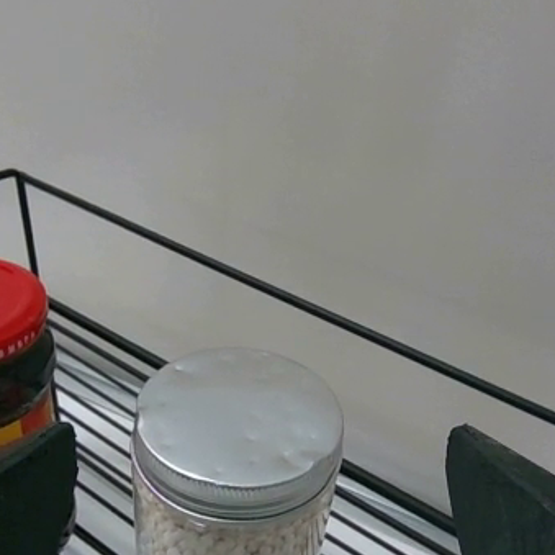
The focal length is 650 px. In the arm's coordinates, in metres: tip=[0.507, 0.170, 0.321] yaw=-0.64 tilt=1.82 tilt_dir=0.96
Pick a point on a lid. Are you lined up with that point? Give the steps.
Lid: pixel (238, 431)
Going straight down, the gripper lands at: (249, 527)
Offset right in the picture ≈ -0.005 m
Offset up in the picture ≈ 0.017 m
Picture right, in the arm's axes = (cos(yaw), sin(yaw)) = (cos(-0.64), sin(-0.64)) = (0.802, -0.597)
Picture up, in the arm's axes = (-sin(yaw), cos(yaw)) = (0.597, 0.802)
Move = offset right · picture right + offset up · picture up = -0.005 · (0.802, -0.597) + 0.017 · (0.597, 0.802) = (0.006, 0.017) m
New position = tip + move = (0.507, 0.170) + (0.006, 0.017) = (0.513, 0.187) m
Length of the move = √(0.006² + 0.017²) = 0.018 m
Lined up (within 0.02 m)? 0.018 < 0.02, so yes
